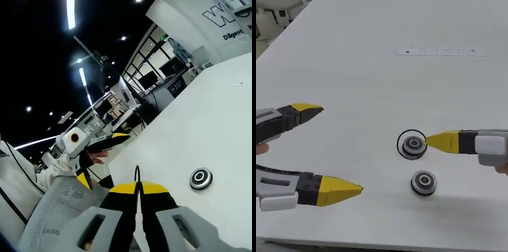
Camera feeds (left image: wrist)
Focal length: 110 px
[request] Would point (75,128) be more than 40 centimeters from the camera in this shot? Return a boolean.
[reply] false
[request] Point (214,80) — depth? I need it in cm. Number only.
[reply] 43.6
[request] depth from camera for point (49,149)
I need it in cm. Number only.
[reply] 448.6
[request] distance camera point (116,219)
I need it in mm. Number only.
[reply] 44
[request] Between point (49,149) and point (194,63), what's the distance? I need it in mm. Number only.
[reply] 6396
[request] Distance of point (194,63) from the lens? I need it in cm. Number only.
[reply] 175.1
